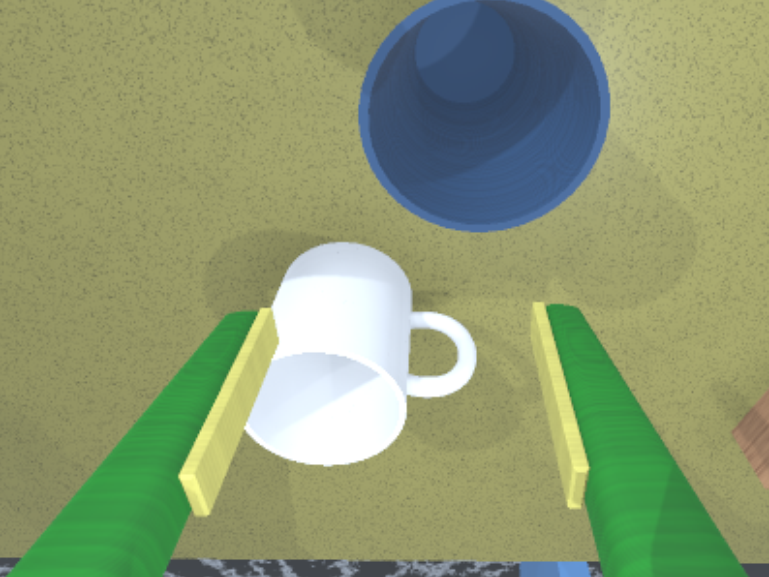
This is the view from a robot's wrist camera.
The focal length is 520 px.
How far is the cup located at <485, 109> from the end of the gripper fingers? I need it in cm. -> 16.3 cm
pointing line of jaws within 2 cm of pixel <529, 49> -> Nope
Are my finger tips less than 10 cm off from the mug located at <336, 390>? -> Nope
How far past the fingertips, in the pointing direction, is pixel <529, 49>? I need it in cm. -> 14.4 cm
